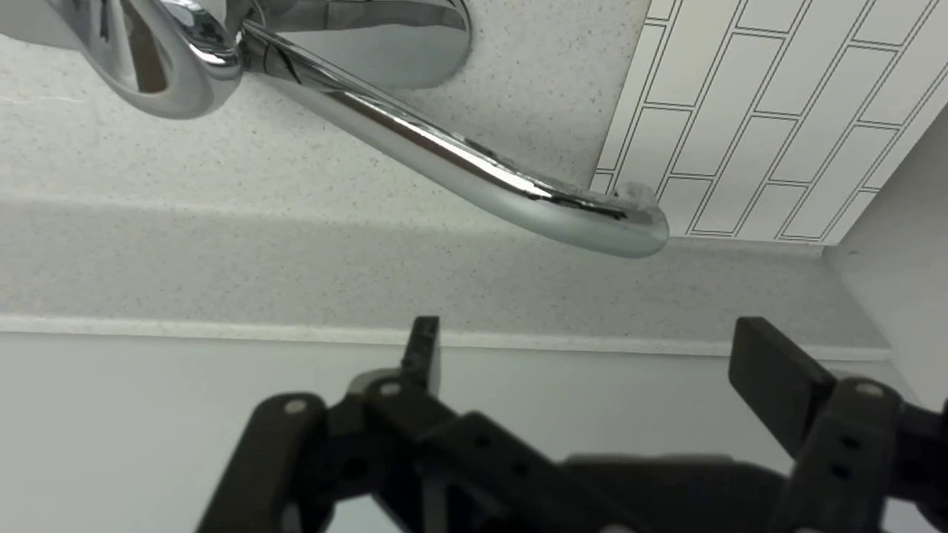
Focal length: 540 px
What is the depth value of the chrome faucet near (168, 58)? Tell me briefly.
Relative to the camera, the chrome faucet near (168, 58) sits at a depth of 20.0 centimeters.
